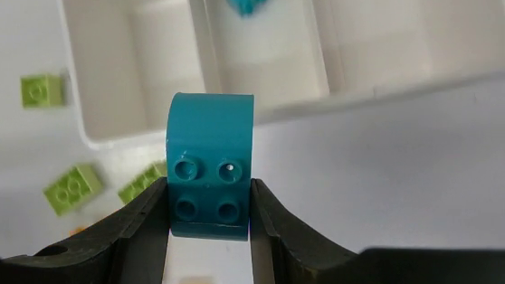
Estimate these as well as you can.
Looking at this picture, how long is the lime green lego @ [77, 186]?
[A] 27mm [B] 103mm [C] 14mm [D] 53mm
D
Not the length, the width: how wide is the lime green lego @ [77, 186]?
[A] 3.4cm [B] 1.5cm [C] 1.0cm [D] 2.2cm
A
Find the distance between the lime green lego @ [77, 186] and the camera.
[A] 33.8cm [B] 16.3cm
A
